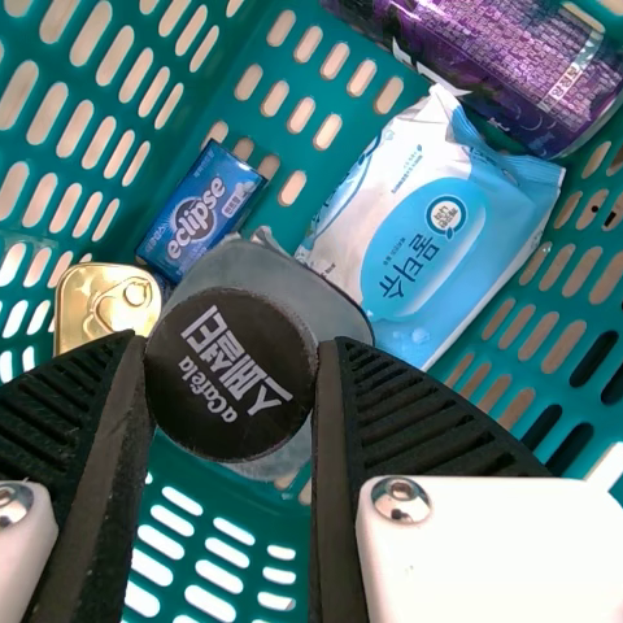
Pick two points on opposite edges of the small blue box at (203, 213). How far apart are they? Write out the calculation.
Actual size ≈ 7.4 cm
Endpoints: (163, 274), (240, 160)
Apparent size = √((240 - 163)² + (274 - 160)²) = 138 px
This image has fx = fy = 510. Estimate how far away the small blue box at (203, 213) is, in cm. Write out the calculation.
Depth = focal length · actual size / apparent size = 510 · 7.4 / 138 = 27.3 cm
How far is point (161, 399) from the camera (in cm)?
11.5
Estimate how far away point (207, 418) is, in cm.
11.4
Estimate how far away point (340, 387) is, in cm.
10.3
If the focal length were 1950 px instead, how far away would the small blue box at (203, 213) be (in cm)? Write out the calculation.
Depth = focal length · actual size / apparent size = 1950 · 7.4 / 138 = 104.6 cm
